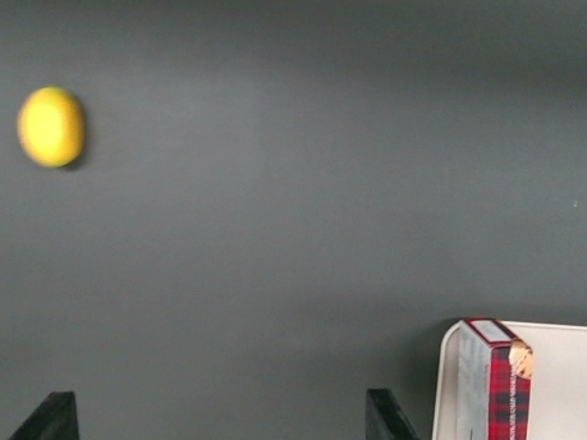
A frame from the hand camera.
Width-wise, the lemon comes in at 0.072 meters.
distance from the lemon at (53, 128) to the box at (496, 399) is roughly 0.500 meters
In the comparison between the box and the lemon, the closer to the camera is the box.
